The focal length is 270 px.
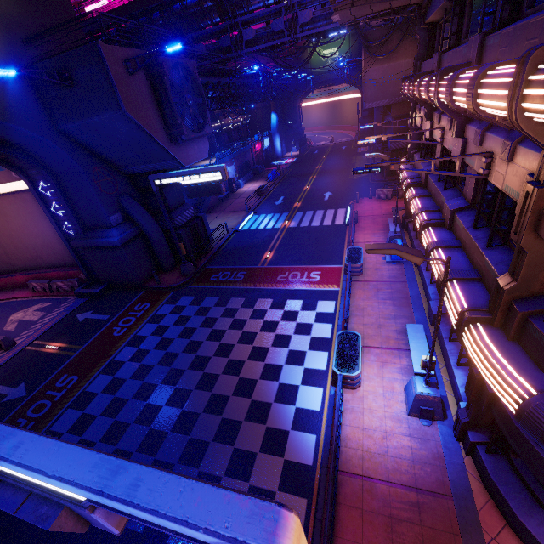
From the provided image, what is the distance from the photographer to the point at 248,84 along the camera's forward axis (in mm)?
32844

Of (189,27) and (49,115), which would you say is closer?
(49,115)

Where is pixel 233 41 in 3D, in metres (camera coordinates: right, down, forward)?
(-3.52, -21.01, 24.77)

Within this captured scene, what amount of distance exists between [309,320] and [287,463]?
6672 mm

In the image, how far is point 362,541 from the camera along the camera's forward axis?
22.4ft

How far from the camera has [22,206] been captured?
20.4m

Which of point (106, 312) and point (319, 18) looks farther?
point (319, 18)

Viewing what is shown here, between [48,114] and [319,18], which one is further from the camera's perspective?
[319,18]

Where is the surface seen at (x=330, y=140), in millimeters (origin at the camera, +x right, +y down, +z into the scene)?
(14208, -32047, 66375)

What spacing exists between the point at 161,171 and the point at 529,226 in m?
20.4

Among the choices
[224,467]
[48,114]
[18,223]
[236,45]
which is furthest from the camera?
[236,45]

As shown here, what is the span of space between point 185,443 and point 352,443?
5.89m

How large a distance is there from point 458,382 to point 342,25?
1808 cm

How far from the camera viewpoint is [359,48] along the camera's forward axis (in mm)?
49094

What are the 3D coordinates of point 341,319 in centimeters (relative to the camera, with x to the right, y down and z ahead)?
(346, 236, 1359)

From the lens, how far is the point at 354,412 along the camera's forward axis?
9555 mm

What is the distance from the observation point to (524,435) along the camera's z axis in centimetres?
555

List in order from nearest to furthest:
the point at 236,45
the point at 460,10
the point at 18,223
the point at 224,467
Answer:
the point at 224,467 → the point at 460,10 → the point at 18,223 → the point at 236,45

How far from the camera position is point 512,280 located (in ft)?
17.4

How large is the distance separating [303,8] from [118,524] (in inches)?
1240

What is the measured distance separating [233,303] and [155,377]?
19.3 feet

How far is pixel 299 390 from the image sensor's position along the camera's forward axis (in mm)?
10875

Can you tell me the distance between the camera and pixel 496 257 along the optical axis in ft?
22.2
